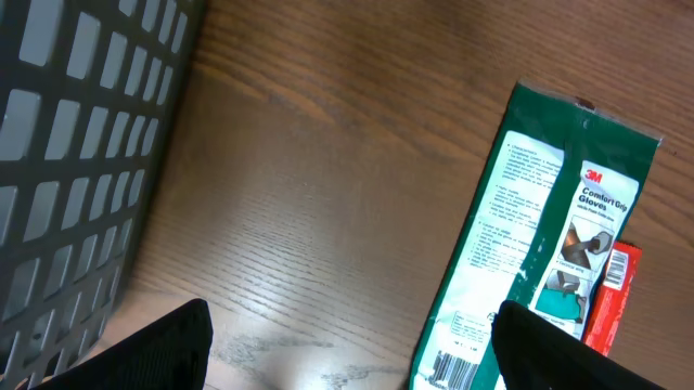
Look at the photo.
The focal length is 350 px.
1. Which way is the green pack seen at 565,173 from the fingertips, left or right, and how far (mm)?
For the green pack seen at 565,173: 179 mm right.
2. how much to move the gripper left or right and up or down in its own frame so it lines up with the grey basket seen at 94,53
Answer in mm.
The in-plane displacement from the gripper axis to the grey basket seen at 94,53 amounts to 110 mm left and 61 mm up.
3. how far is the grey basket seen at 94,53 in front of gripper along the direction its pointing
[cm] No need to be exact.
Approximately 9 cm.
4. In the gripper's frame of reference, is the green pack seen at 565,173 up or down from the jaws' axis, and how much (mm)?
For the arm to point straight at the green pack seen at 565,173, its up/down shift in the end effector's frame is 40 mm down.
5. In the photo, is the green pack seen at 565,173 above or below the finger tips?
The green pack seen at 565,173 appears above the finger tips in the photo.
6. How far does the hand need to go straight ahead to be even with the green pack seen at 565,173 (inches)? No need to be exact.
8 in.
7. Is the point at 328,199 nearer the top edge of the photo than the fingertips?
Yes.
